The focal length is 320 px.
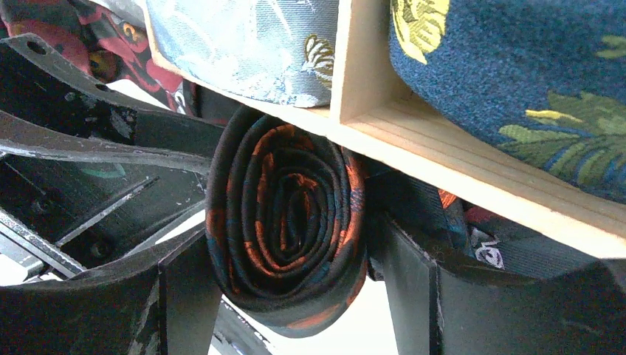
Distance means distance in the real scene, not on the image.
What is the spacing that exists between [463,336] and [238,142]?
0.096m

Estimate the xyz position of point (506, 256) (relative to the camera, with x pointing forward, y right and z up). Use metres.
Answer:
(0.120, 0.071, -0.030)

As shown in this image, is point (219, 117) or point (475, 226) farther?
point (219, 117)

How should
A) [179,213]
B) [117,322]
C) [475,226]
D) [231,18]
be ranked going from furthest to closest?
[179,213], [475,226], [231,18], [117,322]

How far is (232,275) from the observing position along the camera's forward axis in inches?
4.40

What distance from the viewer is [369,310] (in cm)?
19.4

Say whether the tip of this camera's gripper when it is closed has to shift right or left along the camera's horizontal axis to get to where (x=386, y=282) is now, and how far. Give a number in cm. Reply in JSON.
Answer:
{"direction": "right", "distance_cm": 3.1}

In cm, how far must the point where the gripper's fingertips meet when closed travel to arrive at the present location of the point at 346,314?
9.8

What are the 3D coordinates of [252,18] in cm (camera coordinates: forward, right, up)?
(8.8, -1.8, 4.3)

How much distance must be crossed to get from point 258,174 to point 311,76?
0.047m

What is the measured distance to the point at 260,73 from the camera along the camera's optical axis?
98 millimetres

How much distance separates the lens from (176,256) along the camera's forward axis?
8.8cm

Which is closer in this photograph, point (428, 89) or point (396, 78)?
point (428, 89)

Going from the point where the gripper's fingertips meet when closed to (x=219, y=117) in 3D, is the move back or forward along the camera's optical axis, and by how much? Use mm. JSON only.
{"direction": "forward", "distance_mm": 52}

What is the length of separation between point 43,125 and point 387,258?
17.5cm

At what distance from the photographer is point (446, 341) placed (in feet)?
0.221

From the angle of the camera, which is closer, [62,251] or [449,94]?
[449,94]

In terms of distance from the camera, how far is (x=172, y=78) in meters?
0.218

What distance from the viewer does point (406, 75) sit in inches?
2.99

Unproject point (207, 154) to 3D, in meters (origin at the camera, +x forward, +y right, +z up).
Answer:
(0.174, -0.061, 0.011)

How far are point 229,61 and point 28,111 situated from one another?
0.397 feet

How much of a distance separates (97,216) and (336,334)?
0.564 ft

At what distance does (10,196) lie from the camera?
125 mm

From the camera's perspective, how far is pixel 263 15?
0.282ft

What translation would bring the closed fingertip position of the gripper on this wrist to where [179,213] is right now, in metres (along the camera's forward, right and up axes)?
(0.000, -0.060, 0.001)

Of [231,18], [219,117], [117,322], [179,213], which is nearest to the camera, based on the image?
[117,322]

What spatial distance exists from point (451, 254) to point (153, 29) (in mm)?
131
